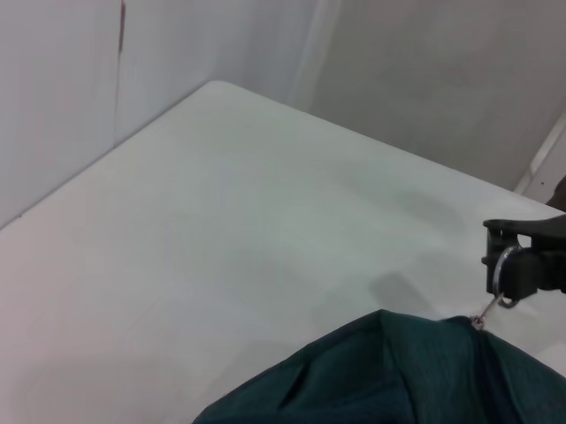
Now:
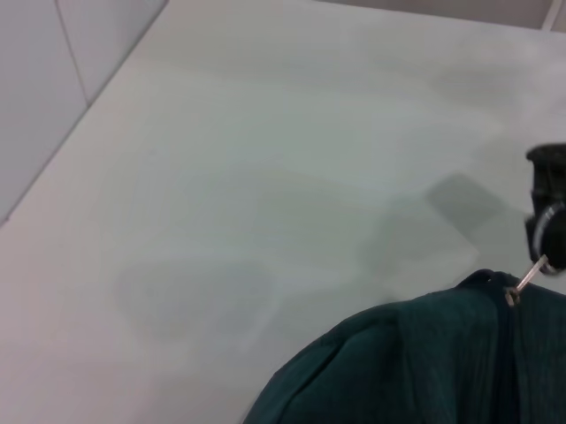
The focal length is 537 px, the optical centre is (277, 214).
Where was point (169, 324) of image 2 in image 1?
[143, 335]
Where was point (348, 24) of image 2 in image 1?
[346, 143]
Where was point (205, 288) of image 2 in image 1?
[182, 313]
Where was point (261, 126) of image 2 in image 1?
[258, 200]
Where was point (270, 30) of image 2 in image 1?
[281, 131]
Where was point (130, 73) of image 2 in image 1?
[157, 132]
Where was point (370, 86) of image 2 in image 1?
[355, 193]
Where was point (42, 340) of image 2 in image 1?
[26, 320]
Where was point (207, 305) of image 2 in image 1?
[180, 327]
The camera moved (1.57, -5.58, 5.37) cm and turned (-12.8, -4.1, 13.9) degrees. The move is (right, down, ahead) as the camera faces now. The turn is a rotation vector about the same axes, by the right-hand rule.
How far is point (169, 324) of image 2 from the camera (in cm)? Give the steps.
In image 1: (143, 335)
Lens distortion: small
Corrected for the turn = (143, 335) rotated by (12.8, 4.1, -13.9) degrees = (204, 236)
Disparity in y = 236 − 324 = -88 px
Pixels from centre = 236 − 214 = 22 px
Depth = (focal length × move down − pixels from centre × move ahead) ÷ disparity = (537 × (-5.58) − 22 × 5.37) ÷ (-88) = (-2996.46 − 118.14) ÷ (-88) = -3114.6 ÷ (-88) = 35.4 cm
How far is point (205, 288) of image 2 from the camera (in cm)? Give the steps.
In image 1: (182, 313)
Lens distortion: small
Corrected for the turn = (182, 313) rotated by (12.8, 4.1, -13.9) degrees = (234, 207)
Disparity in y = 207 − 288 = -81 px
Pixels from centre = 207 − 214 = -7 px
Depth = (focal length × move down − pixels from centre × move ahead) ÷ disparity = (537 × (-5.58) − (-7) × 5.37) ÷ (-81) = (-2996.46 − (-37.59)) ÷ (-81) = -2958.87 ÷ (-81) = 36.5 cm
